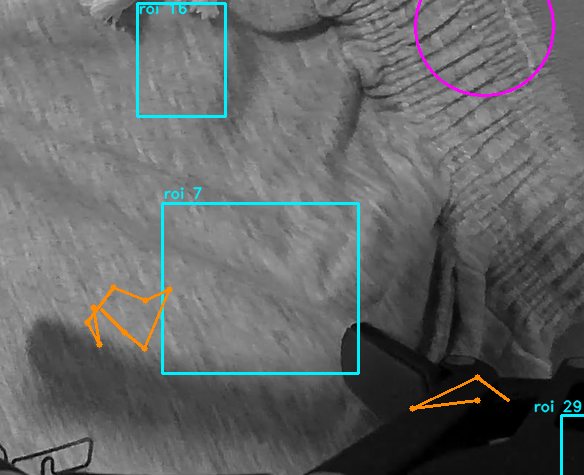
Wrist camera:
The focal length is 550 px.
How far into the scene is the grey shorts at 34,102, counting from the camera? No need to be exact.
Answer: ~17 cm
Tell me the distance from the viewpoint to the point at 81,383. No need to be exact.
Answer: ~17 cm
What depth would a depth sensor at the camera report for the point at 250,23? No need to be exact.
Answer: ~16 cm
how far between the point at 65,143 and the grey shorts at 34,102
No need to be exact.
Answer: ~2 cm
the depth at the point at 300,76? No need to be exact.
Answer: ~16 cm
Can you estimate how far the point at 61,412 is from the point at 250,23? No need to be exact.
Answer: ~14 cm
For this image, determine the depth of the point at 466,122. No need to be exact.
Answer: ~16 cm
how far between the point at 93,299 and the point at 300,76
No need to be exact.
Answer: ~10 cm
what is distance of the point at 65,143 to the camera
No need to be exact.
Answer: ~17 cm
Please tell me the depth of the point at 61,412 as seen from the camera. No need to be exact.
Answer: ~17 cm
